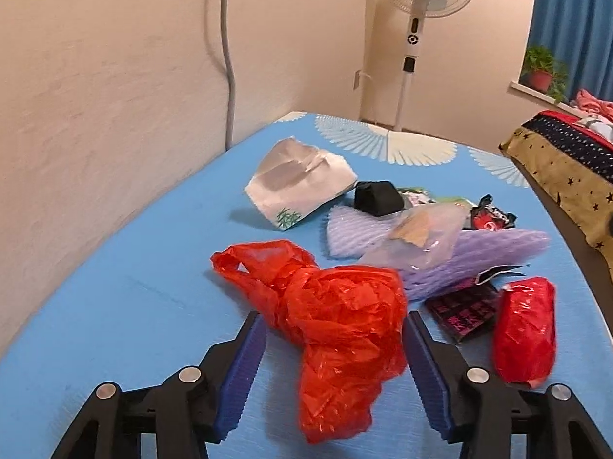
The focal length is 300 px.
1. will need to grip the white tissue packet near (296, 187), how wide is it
My estimate is 8.1 cm.
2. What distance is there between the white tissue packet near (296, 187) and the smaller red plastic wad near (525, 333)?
Approximately 21.0 cm.
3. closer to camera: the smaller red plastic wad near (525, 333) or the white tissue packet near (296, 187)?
The smaller red plastic wad is nearer the lens.
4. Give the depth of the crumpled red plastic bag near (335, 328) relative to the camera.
About 12.4 cm from the camera.
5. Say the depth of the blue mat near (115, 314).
Estimated at 16.6 cm.
